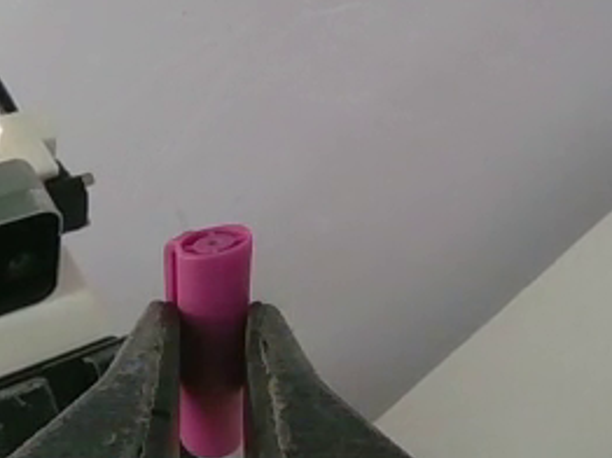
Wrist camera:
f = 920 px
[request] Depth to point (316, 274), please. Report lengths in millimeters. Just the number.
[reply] 806
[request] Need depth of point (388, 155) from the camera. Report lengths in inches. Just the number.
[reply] 31.5
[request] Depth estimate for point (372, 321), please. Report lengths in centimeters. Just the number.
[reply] 83.1
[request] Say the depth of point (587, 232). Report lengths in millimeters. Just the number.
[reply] 870
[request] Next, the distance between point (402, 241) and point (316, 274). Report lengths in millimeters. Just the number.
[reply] 83
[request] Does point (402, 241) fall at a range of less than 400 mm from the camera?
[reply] no
